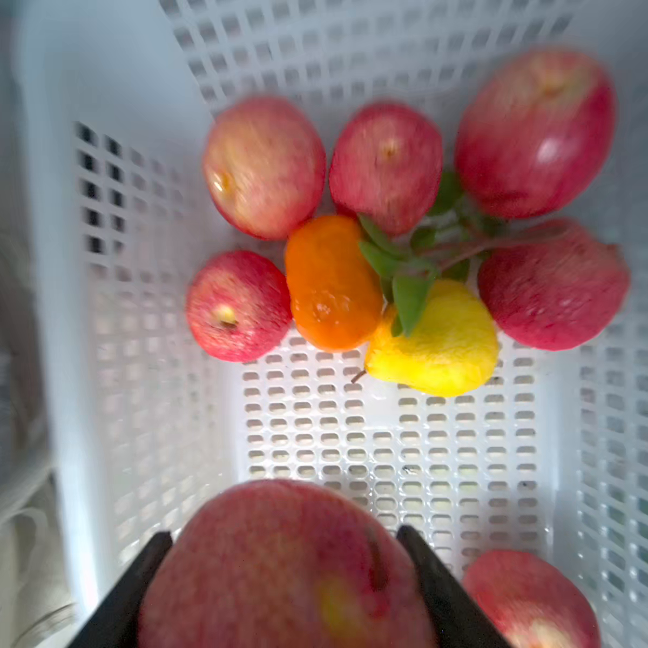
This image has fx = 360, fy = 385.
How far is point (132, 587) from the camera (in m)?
0.067
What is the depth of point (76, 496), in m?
0.144
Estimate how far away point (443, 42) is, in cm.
15.9
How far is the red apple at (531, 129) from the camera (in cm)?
14.7
